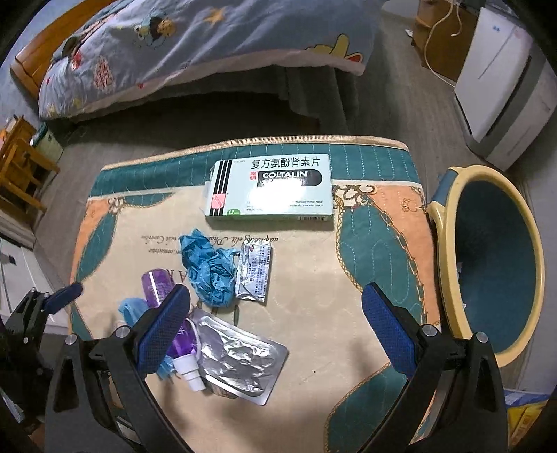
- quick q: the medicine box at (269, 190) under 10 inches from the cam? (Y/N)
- Y
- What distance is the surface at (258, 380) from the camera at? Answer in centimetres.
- 15.8 centimetres
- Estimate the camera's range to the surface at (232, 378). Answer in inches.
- 6.3 inches
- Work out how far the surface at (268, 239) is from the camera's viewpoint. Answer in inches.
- 8.4 inches
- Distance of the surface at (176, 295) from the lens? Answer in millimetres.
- 96 millimetres
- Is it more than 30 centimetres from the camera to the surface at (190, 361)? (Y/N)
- N
